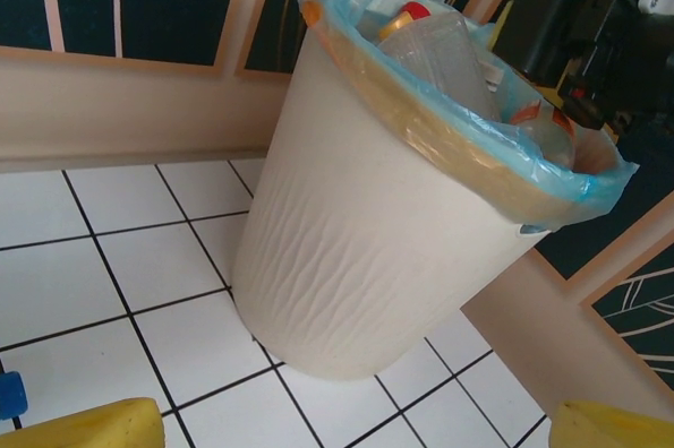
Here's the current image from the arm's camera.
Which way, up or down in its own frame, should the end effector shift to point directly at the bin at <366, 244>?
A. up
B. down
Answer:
B. down
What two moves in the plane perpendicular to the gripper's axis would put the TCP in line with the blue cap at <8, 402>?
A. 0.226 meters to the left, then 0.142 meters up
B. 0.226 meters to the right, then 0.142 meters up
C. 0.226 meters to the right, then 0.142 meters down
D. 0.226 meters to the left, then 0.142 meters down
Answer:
D. 0.226 meters to the left, then 0.142 meters down
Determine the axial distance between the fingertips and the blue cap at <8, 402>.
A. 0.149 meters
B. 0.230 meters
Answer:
A. 0.149 meters
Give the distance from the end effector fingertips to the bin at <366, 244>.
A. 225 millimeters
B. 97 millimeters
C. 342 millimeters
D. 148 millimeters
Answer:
A. 225 millimeters
